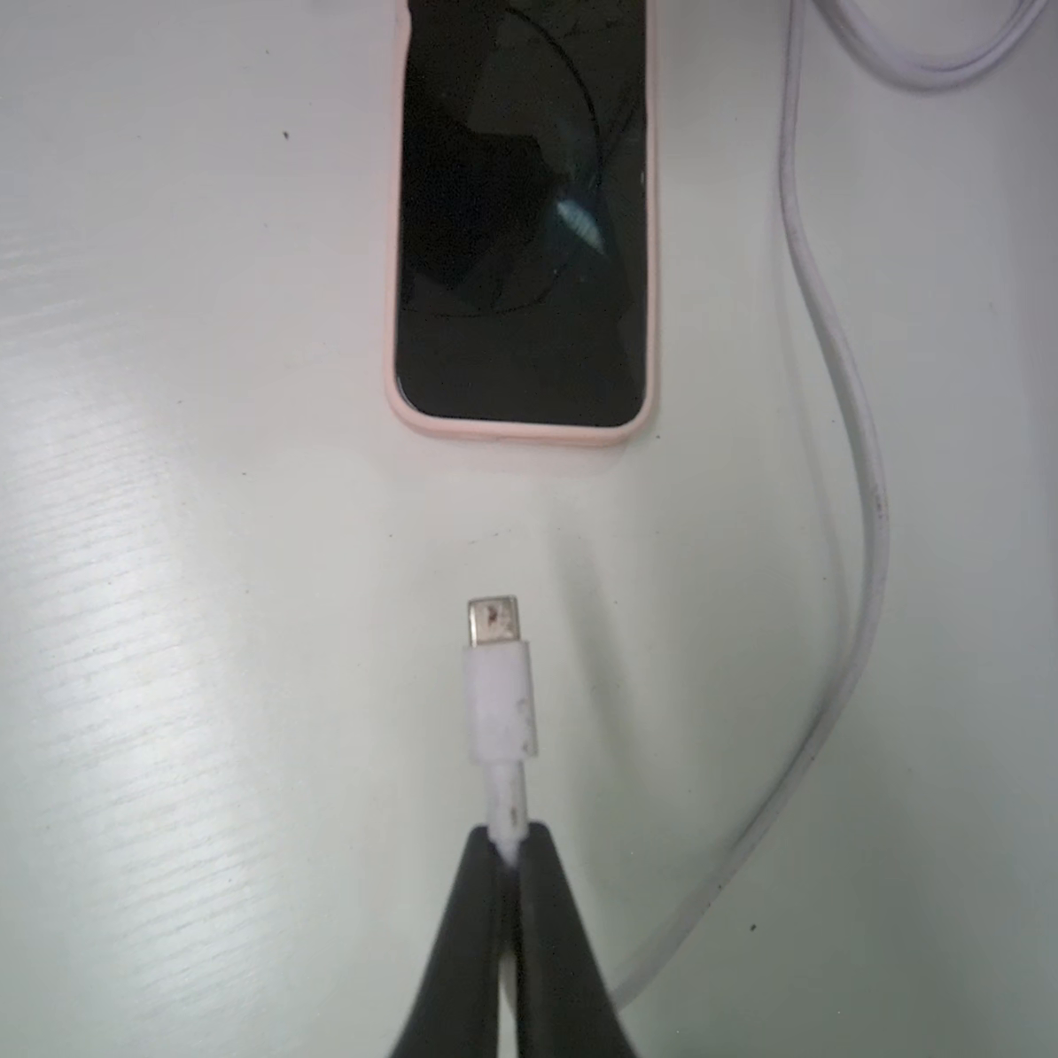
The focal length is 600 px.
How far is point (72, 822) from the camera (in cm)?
14.7
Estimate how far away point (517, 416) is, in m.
0.174
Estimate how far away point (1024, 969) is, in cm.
19.8
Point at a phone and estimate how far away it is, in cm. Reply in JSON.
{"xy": [525, 293], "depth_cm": 17.7}
